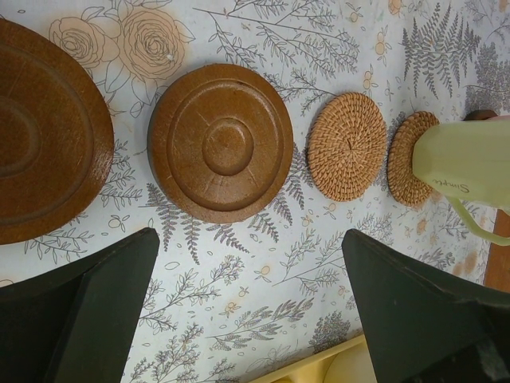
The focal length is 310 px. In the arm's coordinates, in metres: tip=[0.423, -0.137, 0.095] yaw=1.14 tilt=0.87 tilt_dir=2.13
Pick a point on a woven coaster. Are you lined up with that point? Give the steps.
Woven coaster: at (347, 140)
Spot straight below the gripper: (192, 207)
Error right in the picture: about 0.149 m
Error up in the picture: about 0.045 m
Picture right, in the arm's axes = (cos(yaw), sin(yaw)) = (cos(1.14), sin(1.14)) = (0.418, 0.909)
Picture up, in the arm's axes = (-sin(yaw), cos(yaw)) = (-0.909, 0.418)
Move = error right * picture right + error up * picture up = 0.149 * (0.418, 0.909) + 0.045 * (-0.909, 0.418) = (0.021, 0.154) m
Goal = tip + move = (0.423, -0.137) + (0.021, 0.154) = (0.444, 0.017) m
Length of the move = sqrt(0.021^2 + 0.154^2) = 0.155 m
Lined up (within 0.02 m)? 0.155 >= 0.02, so no
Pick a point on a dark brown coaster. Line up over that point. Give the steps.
Dark brown coaster: at (220, 143)
Spot straight below the gripper: (192, 207)
Error right in the picture: about 0.025 m
Error up in the picture: about 0.042 m
Picture right, in the arm's axes = (cos(yaw), sin(yaw)) = (cos(1.14), sin(1.14)) = (0.418, 0.909)
Picture up, in the arm's axes = (-sin(yaw), cos(yaw)) = (-0.909, 0.418)
Move = error right * picture right + error up * picture up = 0.025 * (0.418, 0.909) + 0.042 * (-0.909, 0.418) = (-0.028, 0.040) m
Goal = tip + move = (0.423, -0.137) + (-0.028, 0.040) = (0.395, -0.097) m
Length of the move = sqrt((-0.028)^2 + 0.040^2) = 0.049 m
Already lined up (within 0.02 m)? 0.049 >= 0.02, so no
